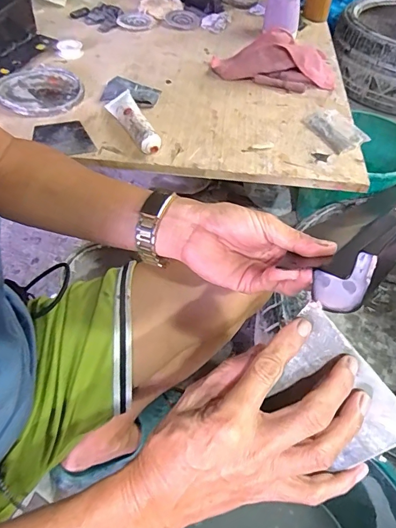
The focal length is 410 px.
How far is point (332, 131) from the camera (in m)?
0.764
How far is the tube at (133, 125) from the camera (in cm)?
71.3
